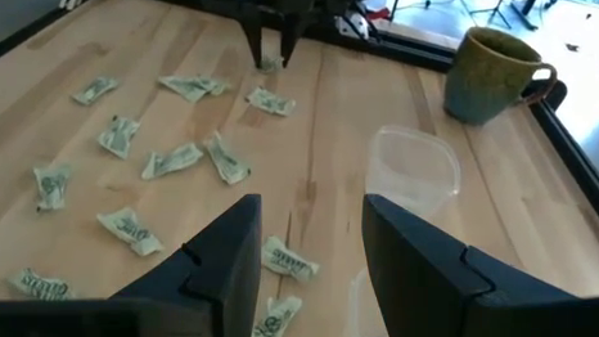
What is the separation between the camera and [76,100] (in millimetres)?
433

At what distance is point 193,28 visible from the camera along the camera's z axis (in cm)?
62.1

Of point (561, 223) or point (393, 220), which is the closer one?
point (393, 220)

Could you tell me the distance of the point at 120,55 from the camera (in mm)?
518

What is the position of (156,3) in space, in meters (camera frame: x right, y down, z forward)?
(-0.234, -0.269, 0.660)

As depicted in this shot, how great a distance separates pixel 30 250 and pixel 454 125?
0.52 metres

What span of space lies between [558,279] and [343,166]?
230mm

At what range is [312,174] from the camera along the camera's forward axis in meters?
0.44

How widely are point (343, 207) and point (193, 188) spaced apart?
0.14 metres

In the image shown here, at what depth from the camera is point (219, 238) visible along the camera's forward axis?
3.15 inches

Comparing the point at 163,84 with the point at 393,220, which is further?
the point at 163,84

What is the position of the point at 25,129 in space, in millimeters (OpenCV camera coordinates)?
(-262, -37, 386)

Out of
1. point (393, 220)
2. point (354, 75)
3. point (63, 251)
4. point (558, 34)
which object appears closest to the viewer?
point (393, 220)

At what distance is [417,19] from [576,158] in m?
2.89

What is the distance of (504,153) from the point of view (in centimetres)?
56.3

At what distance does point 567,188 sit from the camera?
0.53 meters

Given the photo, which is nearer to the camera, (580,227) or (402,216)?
(402,216)

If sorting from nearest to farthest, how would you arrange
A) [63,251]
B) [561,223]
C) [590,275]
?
[63,251]
[590,275]
[561,223]

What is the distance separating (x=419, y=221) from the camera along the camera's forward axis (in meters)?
0.09

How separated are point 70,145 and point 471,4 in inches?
159.72

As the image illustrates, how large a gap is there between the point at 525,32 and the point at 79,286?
13.287 feet

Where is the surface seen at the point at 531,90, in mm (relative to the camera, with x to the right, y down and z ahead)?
(349, -118, 638)

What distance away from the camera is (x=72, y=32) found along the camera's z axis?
0.53 metres
